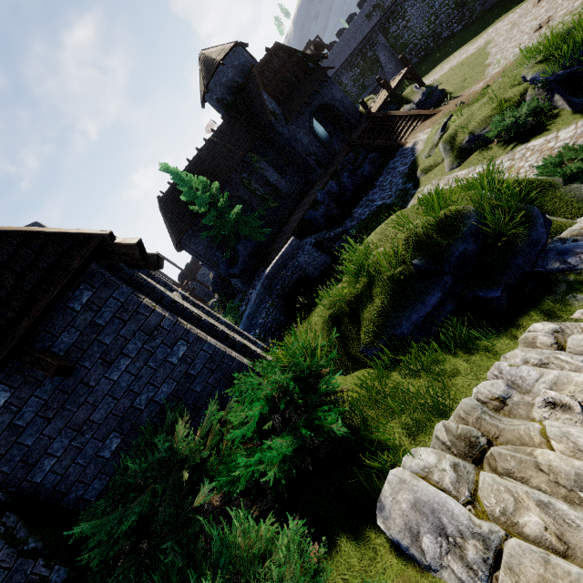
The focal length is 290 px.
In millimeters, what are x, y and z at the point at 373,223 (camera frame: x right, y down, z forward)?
(4645, -3867, 16609)

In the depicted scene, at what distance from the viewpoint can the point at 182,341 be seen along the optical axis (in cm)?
450

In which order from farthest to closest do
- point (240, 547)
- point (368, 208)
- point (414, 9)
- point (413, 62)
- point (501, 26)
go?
point (413, 62)
point (414, 9)
point (501, 26)
point (368, 208)
point (240, 547)

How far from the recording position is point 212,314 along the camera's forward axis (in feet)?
29.5

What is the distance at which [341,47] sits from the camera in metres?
45.3

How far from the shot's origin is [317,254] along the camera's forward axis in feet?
58.5

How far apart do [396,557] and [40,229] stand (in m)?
5.00

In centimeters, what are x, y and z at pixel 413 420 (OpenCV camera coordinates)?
(141, 150, 339)

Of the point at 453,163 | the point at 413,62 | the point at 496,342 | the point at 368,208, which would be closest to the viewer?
the point at 496,342

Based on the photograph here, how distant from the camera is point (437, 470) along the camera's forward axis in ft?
8.10

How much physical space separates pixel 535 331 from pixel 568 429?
6.26 ft

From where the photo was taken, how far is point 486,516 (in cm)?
209

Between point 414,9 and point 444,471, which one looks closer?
point 444,471

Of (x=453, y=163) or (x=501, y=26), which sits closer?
(x=453, y=163)

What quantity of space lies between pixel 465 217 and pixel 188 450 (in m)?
5.51

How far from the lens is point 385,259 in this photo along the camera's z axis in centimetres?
525

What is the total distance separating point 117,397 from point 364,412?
347 cm

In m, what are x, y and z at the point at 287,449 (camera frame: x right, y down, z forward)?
(-0.04, 1.56, 2.88)

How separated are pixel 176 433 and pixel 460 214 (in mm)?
5516

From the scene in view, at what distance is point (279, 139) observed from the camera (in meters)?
25.5

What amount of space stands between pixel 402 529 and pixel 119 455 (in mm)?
3986

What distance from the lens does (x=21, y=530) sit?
10.9 feet
